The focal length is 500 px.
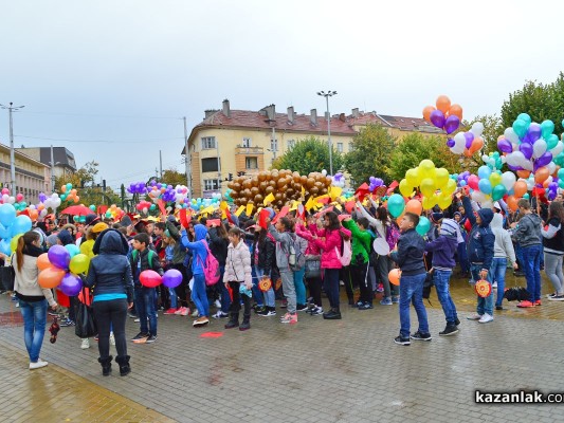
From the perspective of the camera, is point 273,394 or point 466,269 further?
point 466,269

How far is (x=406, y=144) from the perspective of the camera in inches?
1552

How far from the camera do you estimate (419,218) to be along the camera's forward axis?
7.02m

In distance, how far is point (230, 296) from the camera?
8921 mm

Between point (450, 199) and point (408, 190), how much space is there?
0.70 metres

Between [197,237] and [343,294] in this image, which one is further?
[343,294]

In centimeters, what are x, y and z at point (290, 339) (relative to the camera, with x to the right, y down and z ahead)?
(12, 180, 707)

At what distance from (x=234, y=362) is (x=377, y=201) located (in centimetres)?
725

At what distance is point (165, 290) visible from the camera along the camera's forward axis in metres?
9.74

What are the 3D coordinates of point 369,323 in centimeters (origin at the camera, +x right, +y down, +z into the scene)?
(135, 172, 776)

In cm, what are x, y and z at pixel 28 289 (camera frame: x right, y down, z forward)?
(-312, 96, 620)

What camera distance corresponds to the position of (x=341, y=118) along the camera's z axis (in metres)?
69.7

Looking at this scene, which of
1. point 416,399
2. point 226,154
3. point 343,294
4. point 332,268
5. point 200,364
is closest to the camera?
point 416,399

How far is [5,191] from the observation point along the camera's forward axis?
55.3ft

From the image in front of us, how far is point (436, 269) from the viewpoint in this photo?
698 centimetres

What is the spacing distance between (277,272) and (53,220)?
26.9 ft

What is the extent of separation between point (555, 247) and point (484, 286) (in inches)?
84.9

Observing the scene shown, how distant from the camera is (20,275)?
20.4 ft

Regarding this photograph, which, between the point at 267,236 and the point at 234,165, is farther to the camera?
the point at 234,165

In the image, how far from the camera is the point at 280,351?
6.53 metres

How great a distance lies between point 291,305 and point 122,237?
3256 millimetres

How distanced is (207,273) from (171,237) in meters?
1.13

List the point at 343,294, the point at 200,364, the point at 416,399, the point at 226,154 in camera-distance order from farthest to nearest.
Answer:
the point at 226,154
the point at 343,294
the point at 200,364
the point at 416,399
